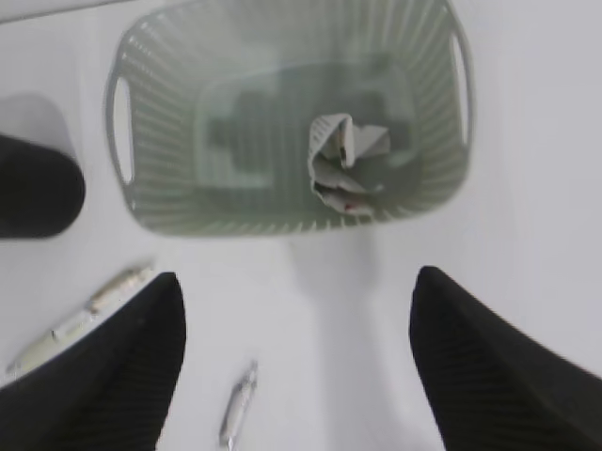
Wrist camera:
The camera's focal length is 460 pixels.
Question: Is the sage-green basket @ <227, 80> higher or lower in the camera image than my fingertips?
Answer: Higher.

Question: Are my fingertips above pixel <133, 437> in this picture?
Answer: Yes.

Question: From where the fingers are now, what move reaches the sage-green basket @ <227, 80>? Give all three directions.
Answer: 5.0 centimeters to the left / 1.5 centimeters up / 27.1 centimeters forward.

